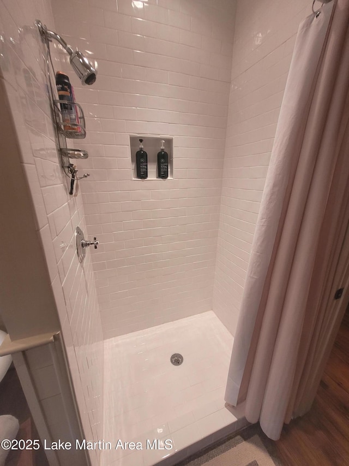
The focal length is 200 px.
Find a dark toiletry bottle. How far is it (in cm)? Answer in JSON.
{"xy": [66, 101], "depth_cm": 66.7}
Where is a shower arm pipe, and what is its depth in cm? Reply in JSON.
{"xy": [59, 40], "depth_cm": 63.1}
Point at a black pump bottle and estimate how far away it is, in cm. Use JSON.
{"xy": [142, 162], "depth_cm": 117.1}
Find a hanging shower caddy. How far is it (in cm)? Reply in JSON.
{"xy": [72, 106], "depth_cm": 69.9}
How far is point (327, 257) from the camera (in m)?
0.724
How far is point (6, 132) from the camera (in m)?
0.403
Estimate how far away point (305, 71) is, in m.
0.613
